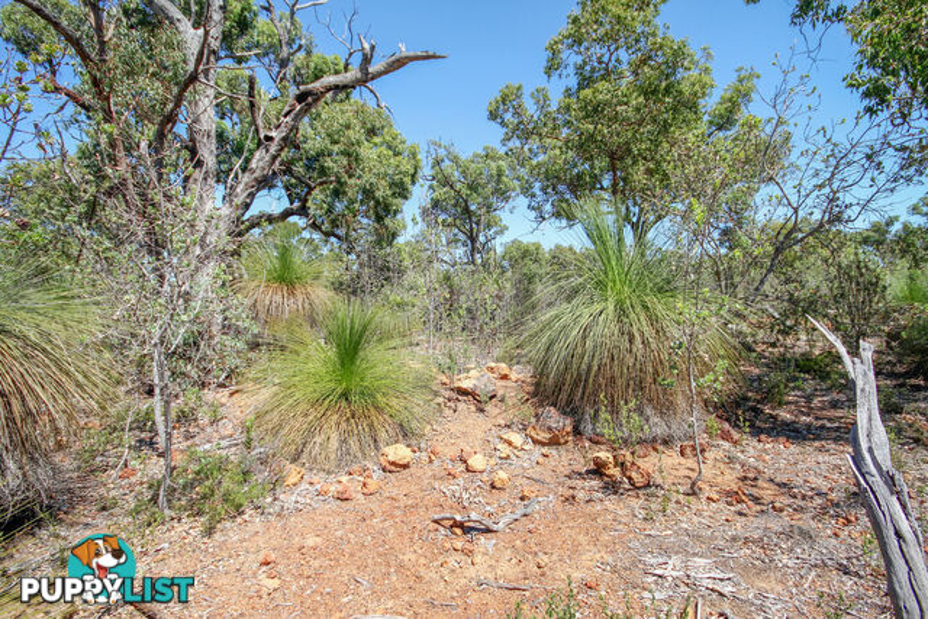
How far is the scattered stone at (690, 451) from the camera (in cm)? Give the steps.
Edge pixels: (679, 450), (707, 450)
Real span ≈ 22.4 cm
Span in pixels = 707 - 679 = 28 px
Focal length ≈ 410 px
Distance from the camera = focal length · real span / span in pixels = 410 · 22.4 / 28 = 328.0 cm
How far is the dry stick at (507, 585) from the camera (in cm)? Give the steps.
Edge pixels: (477, 582), (530, 589)
Real span ≈ 26.4 cm
Span in pixels = √((530 - 477)² + (589 - 582)²) = 53 px
Distance from the camera = focal length · real span / span in pixels = 410 · 26.4 / 53 = 204.2 cm
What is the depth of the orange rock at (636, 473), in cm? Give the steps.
Edge pixels: (624, 475), (652, 475)
Real span ≈ 19.2 cm
Span in pixels = 652 - 624 = 28 px
Distance from the camera = focal length · real span / span in pixels = 410 · 19.2 / 28 = 281.1 cm
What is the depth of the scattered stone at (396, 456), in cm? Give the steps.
Edge pixels: (379, 457), (414, 457)
Real span ≈ 28.5 cm
Span in pixels = 414 - 379 = 35 px
Distance from the camera = focal length · real span / span in pixels = 410 · 28.5 / 35 = 333.9 cm
